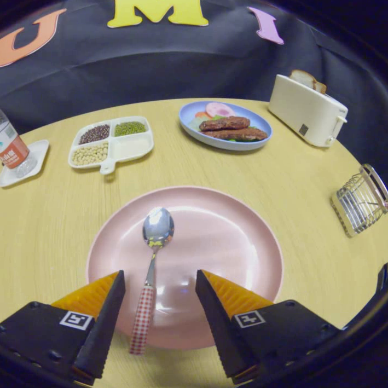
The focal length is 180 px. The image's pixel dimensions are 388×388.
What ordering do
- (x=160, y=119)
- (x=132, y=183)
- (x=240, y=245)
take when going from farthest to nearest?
(x=160, y=119) → (x=132, y=183) → (x=240, y=245)

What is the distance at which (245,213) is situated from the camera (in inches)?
8.30

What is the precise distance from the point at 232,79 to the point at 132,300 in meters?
0.805

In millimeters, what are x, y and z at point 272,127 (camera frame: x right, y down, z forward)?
(228, -210, 424)

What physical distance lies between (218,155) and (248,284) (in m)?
0.241

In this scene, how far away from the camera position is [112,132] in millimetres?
301

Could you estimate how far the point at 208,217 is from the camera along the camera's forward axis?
0.219 m

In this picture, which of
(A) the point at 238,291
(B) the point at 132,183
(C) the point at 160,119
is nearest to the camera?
(A) the point at 238,291

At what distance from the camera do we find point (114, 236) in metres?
0.180

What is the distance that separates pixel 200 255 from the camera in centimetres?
18.7

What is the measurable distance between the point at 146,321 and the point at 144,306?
0.018 meters

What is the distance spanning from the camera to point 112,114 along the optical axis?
0.395m

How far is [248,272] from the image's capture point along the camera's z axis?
0.178m

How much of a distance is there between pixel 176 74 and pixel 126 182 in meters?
0.519

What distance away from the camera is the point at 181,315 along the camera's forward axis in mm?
138

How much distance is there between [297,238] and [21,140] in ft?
1.622

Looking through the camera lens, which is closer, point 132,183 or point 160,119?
point 132,183

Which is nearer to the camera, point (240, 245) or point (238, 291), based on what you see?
point (238, 291)

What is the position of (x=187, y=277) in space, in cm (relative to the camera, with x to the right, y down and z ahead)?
(-0.3, 10.2, 16.9)

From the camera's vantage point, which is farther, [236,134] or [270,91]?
[270,91]

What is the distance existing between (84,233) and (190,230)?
13.4 centimetres

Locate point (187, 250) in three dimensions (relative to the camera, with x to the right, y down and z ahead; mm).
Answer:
(-6, 73, 190)

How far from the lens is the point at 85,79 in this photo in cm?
36.2
